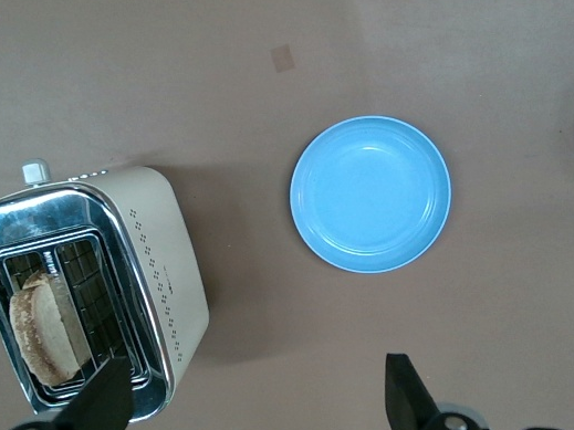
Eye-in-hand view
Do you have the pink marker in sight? No.
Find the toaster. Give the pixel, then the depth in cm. 98,286, 43.5 centimeters
